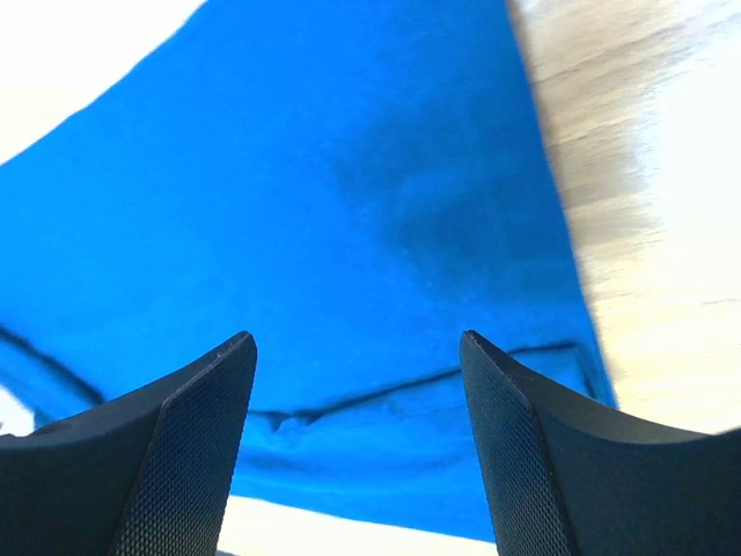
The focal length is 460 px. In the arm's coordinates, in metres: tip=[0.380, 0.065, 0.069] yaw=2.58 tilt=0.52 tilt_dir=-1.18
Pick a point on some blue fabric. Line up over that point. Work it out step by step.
Blue fabric: at (315, 176)
Spot straight below the gripper: (411, 264)
Error right in the image ≈ -0.042 m
Error up in the image ≈ 0.033 m
Image right, in the arm's axes = (cos(yaw), sin(yaw)) = (cos(2.58), sin(2.58)) = (-0.846, 0.533)
Image up, in the arm's axes = (-sin(yaw), cos(yaw)) = (-0.533, -0.846)
Move = error right * image right + error up * image up = -0.042 * (-0.846, 0.533) + 0.033 * (-0.533, -0.846) = (0.018, -0.050) m
Target = tip + move = (0.380, 0.065) + (0.018, -0.050) = (0.398, 0.015) m
Distance to move = sqrt(0.018^2 + (-0.050)^2) = 0.053 m
Lined up before the move (within 0.02 m)? 0.053 >= 0.02, so no
